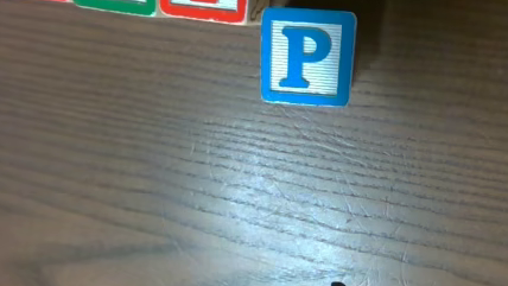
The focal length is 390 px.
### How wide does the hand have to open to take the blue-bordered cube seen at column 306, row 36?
2.9 centimeters

